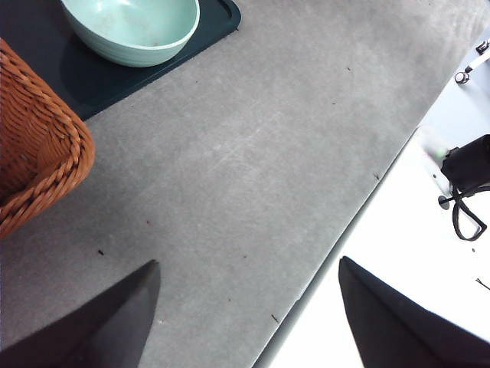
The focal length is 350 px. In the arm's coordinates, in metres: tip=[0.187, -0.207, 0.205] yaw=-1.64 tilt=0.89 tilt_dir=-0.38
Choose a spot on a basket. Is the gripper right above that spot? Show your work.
Basket: pixel (47, 143)
Going straight down, the gripper lands at: (172, 321)
Offset right in the image ≈ -0.107 m
Offset up in the image ≈ 0.110 m
Image right, in the arm's axes = (cos(yaw), sin(yaw)) = (cos(-1.64), sin(-1.64)) = (-0.069, -0.998)
Image up, in the arm's axes = (-sin(yaw), cos(yaw)) = (0.998, -0.069)
Move = offset right · image right + offset up · image up = -0.107 · (-0.069, -0.998) + 0.110 · (0.998, -0.069) = (0.117, 0.099) m
New position = tip + move = (0.187, -0.207) + (0.117, 0.099) = (0.304, -0.108) m
Length of the move = √(0.117² + 0.099²) = 0.153 m
Lined up (within 0.02 m)? 0.153 ≥ 0.02, so no
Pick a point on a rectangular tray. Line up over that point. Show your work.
Rectangular tray: pixel (90, 83)
Going straight down, the gripper lands at: (172, 321)
Offset right in the image ≈ -0.096 m
Offset up in the image ≈ 0.198 m
Image right, in the arm's axes = (cos(yaw), sin(yaw)) = (cos(-1.64), sin(-1.64)) = (-0.069, -0.998)
Image up, in the arm's axes = (-sin(yaw), cos(yaw)) = (0.998, -0.069)
Move = offset right · image right + offset up · image up = -0.096 · (-0.069, -0.998) + 0.198 · (0.998, -0.069) = (0.204, 0.082) m
New position = tip + move = (0.187, -0.207) + (0.204, 0.082) = (0.391, -0.125) m
Length of the move = √(0.204² + 0.082²) = 0.220 m
Lined up before moving (within 0.02 m)? 0.220 ≥ 0.02, so no
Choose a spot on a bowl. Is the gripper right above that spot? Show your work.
Bowl: pixel (140, 34)
Going straight down, the gripper lands at: (172, 321)
Offset right in the image ≈ -0.062 m
Offset up in the image ≈ 0.273 m
Image right, in the arm's axes = (cos(yaw), sin(yaw)) = (cos(-1.64), sin(-1.64)) = (-0.069, -0.998)
Image up, in the arm's axes = (-sin(yaw), cos(yaw)) = (0.998, -0.069)
Move = offset right · image right + offset up · image up = -0.062 · (-0.069, -0.998) + 0.273 · (0.998, -0.069) = (0.277, 0.043) m
New position = tip + move = (0.187, -0.207) + (0.277, 0.043) = (0.464, -0.164) m
Length of the move = √(0.277² + 0.043²) = 0.280 m
Lined up (within 0.02 m)? 0.280 ≥ 0.02, so no
